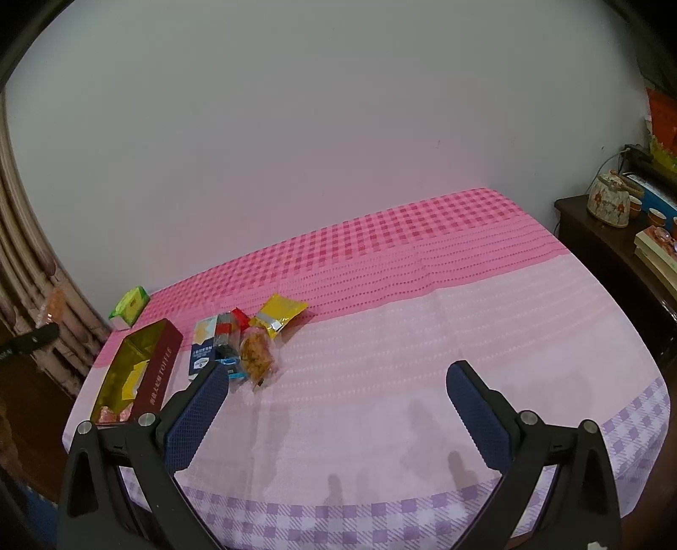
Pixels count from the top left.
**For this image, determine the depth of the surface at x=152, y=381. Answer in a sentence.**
The surface at x=152, y=381 lies at roughly 32.9 centimeters from the camera.

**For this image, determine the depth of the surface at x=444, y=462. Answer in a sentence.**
The surface at x=444, y=462 lies at roughly 17.2 centimeters from the camera.

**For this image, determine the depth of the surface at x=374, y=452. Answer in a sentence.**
The surface at x=374, y=452 lies at roughly 20.2 centimeters from the camera.

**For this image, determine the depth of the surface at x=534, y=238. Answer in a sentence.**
The surface at x=534, y=238 lies at roughly 33.5 centimeters from the camera.

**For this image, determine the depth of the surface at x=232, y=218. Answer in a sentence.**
The surface at x=232, y=218 lies at roughly 58.0 centimeters from the camera.

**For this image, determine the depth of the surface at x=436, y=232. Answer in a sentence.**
The surface at x=436, y=232 lies at roughly 43.6 centimeters from the camera.

